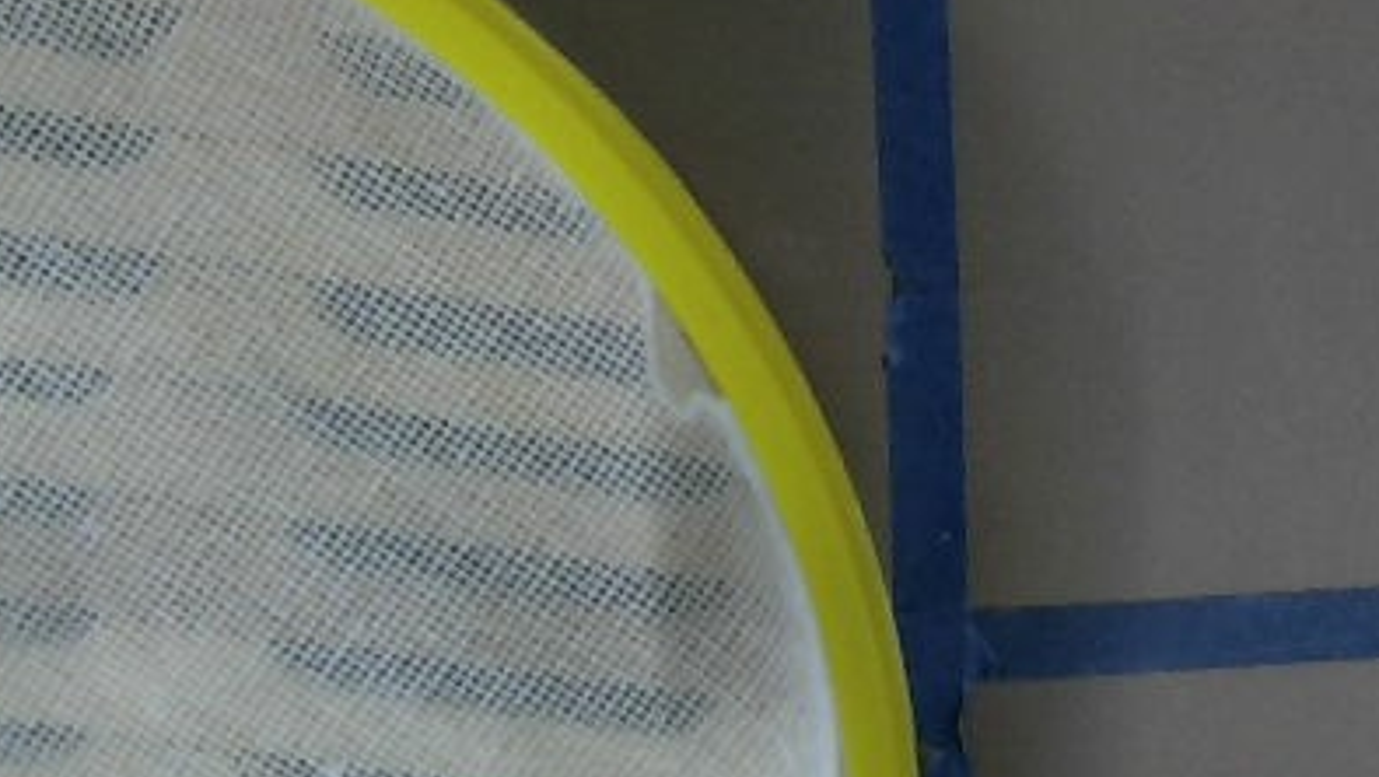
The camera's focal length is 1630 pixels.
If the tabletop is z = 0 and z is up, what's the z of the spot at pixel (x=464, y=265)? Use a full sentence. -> Measured up from the tabletop, the spot at pixel (x=464, y=265) is at 26 mm.
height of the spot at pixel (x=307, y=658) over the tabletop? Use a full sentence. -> Relative to the tabletop, the height of the spot at pixel (x=307, y=658) is 22 mm.
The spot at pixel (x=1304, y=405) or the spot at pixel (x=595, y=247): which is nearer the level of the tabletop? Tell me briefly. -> The one that's lower is the spot at pixel (x=1304, y=405).
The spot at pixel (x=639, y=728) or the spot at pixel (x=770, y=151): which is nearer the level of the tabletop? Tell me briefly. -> The one that's lower is the spot at pixel (x=770, y=151).
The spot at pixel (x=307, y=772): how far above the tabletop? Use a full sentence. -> Measured up from the tabletop, the spot at pixel (x=307, y=772) is at 22 mm.
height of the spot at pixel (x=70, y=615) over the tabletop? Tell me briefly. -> The spot at pixel (x=70, y=615) is 20 mm above the tabletop.
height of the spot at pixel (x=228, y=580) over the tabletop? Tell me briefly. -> The spot at pixel (x=228, y=580) is 21 mm above the tabletop.
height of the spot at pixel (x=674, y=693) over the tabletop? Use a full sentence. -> Relative to the tabletop, the height of the spot at pixel (x=674, y=693) is 26 mm.
